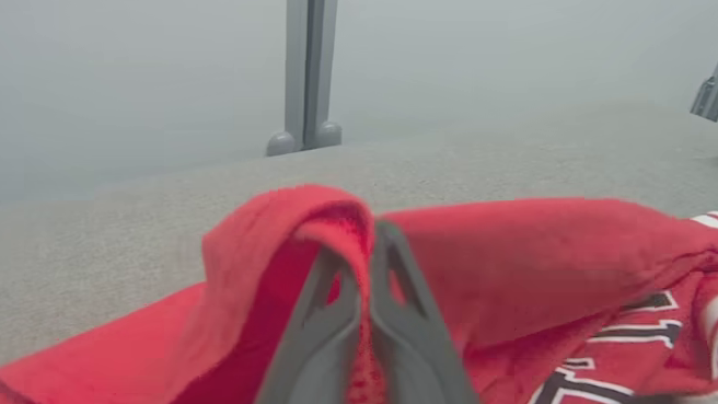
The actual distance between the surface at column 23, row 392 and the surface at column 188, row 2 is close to 0.49 m.
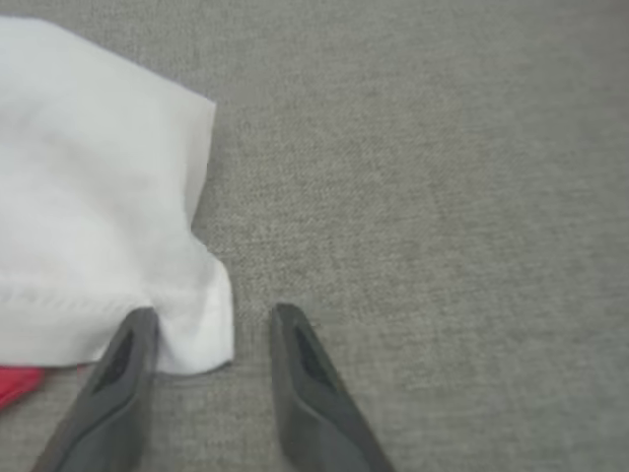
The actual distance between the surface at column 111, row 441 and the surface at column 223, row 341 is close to 0.03 m.
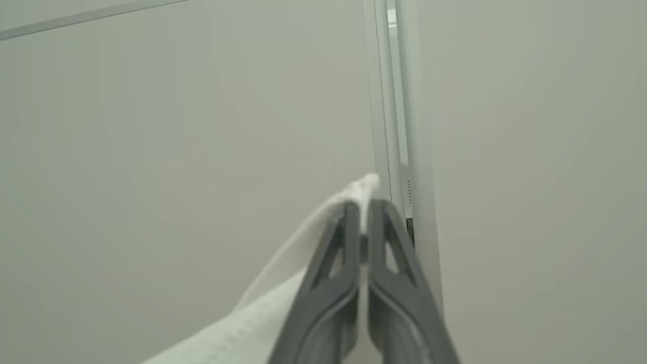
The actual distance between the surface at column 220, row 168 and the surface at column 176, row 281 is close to 0.19 m.
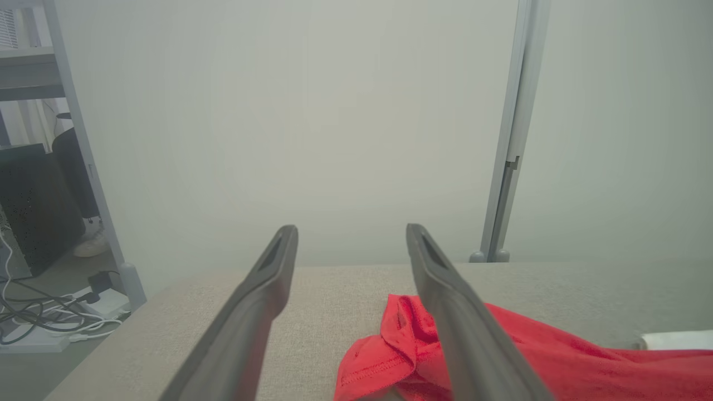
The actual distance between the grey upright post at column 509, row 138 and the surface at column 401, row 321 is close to 0.58 m.
